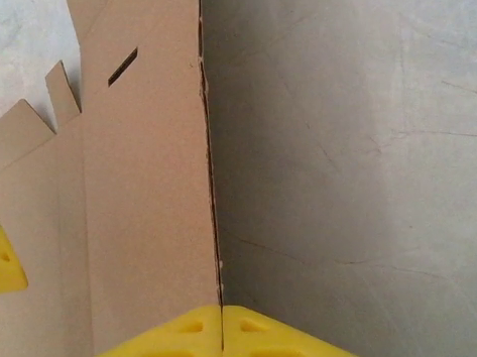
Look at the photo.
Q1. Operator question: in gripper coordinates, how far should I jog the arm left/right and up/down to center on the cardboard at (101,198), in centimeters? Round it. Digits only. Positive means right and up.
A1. -7, -4

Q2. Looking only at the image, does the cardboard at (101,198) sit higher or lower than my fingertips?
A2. higher

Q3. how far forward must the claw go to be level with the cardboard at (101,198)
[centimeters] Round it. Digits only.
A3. 13

